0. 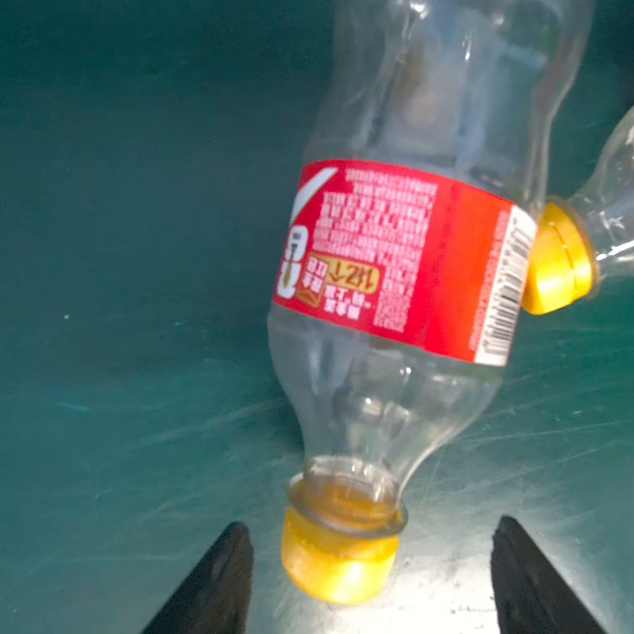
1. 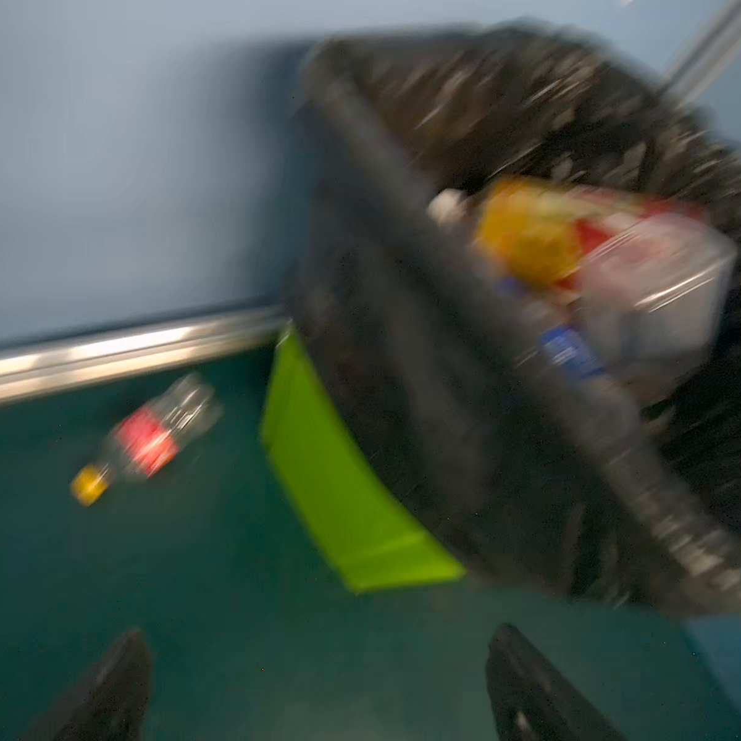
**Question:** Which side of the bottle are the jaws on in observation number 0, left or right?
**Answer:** Left

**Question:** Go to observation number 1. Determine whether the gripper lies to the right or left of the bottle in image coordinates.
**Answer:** Right

